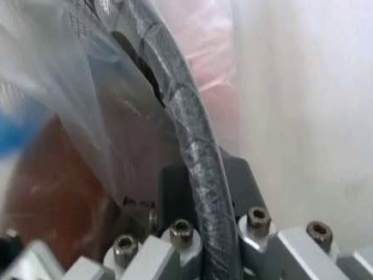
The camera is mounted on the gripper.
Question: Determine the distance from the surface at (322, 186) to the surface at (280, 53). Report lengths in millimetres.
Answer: 171 millimeters

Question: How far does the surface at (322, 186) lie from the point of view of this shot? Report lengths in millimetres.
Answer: 439 millimeters

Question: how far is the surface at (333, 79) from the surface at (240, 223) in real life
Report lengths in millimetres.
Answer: 358 millimeters

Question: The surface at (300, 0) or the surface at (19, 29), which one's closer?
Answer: the surface at (19, 29)

